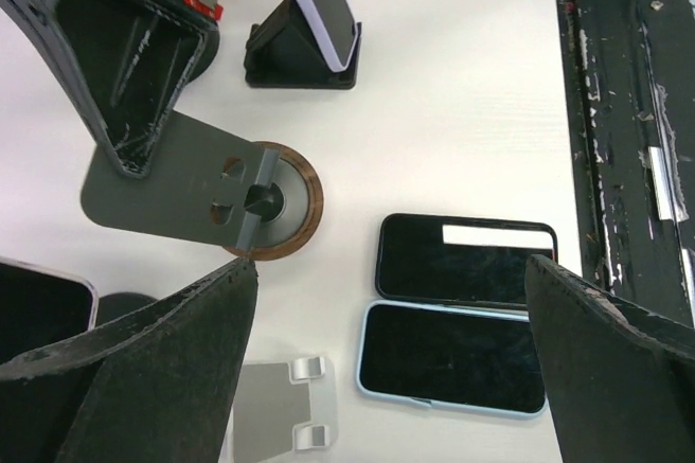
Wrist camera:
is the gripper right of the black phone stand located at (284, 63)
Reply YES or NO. YES
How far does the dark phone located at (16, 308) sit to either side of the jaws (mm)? Left: 202 mm
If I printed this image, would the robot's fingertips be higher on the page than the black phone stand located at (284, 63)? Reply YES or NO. NO
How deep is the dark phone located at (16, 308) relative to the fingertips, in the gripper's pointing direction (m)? 0.035 m
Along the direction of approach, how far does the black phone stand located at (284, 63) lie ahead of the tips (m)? 0.328 m
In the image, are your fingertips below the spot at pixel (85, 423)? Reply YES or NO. NO
